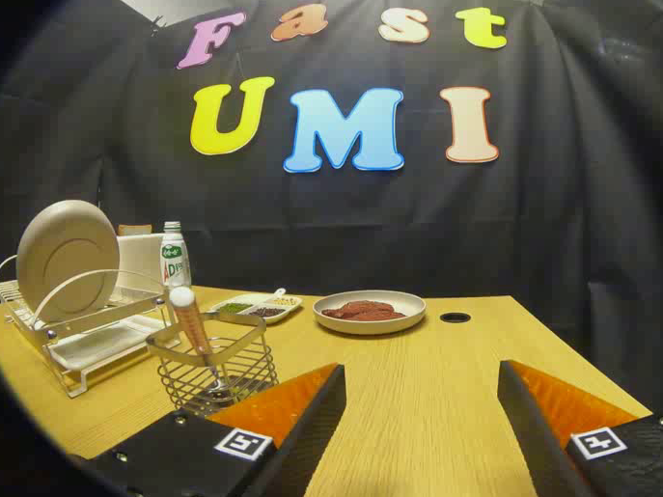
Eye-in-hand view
1. I'm trying to figure out if the small divided dish seen at (255,306) or the spot at pixel (199,237) is closer to the camera. Which?
The small divided dish seen at (255,306)
2. depth check: the bottle seen at (176,256) vs the wooden table seen at (421,424), which is farther
The bottle
3. The spot at pixel (263,398) is how far from the camera?
Approximately 11.7 centimeters
4. Looking at this photo, what's the depth of the shallow bowl seen at (370,311)?
Approximately 53.6 centimeters
